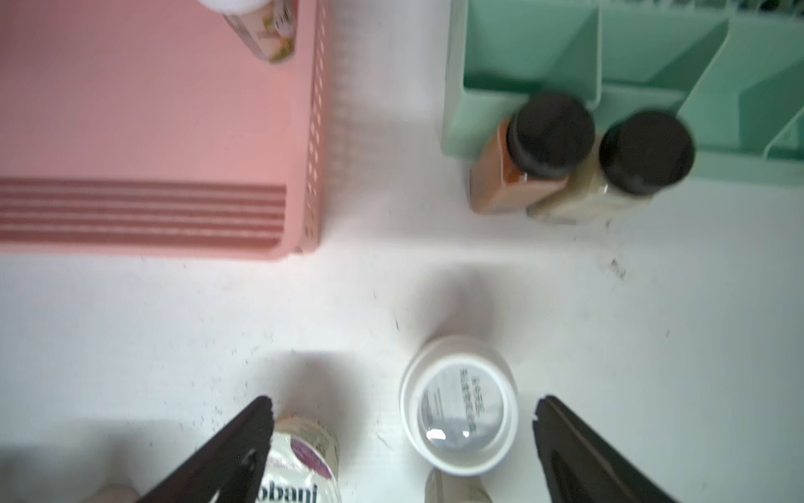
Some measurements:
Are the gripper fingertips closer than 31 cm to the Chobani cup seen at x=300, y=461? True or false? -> true
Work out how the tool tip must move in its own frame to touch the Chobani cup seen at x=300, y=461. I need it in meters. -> left by 0.066 m, down by 0.106 m, forward by 0.042 m
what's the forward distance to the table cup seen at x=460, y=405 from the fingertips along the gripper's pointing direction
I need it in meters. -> 0.050 m
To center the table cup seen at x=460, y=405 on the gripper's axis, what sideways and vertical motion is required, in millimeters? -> right by 34 mm, down by 67 mm
